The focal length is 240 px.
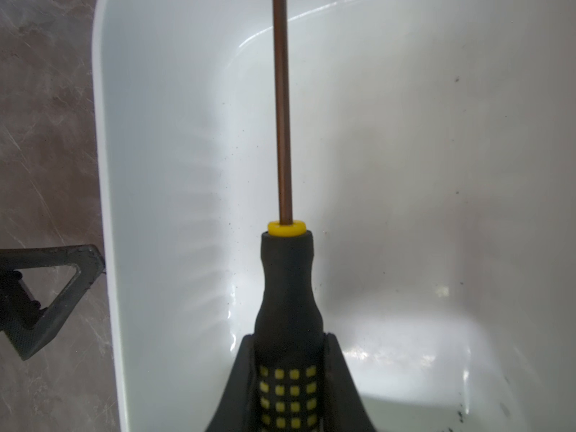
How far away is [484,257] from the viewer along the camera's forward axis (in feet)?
0.342

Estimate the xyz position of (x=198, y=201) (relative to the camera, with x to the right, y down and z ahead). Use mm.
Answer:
(-52, -8, 143)

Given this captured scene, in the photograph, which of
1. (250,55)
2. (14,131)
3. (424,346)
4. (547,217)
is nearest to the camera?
(547,217)

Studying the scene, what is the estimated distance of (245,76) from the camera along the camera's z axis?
0.142 m

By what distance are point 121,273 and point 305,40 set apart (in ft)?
0.458

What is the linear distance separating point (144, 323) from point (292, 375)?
84 millimetres

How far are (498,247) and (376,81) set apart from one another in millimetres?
90

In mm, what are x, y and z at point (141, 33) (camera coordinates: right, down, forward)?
(-65, -76, 109)

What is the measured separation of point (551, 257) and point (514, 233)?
0.049 feet

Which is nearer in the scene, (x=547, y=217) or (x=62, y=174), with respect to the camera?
(x=547, y=217)

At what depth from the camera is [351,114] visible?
4.81 inches

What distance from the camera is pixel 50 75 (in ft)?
0.774

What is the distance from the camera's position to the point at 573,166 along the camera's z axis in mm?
89

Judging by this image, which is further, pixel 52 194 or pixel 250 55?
pixel 52 194

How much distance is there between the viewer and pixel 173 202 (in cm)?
13.0

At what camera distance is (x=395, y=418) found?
0.418 ft

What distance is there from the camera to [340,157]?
0.126 metres

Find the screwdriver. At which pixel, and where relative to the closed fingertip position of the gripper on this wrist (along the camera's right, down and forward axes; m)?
(287, 284), offset (-0.003, -0.028, -0.018)
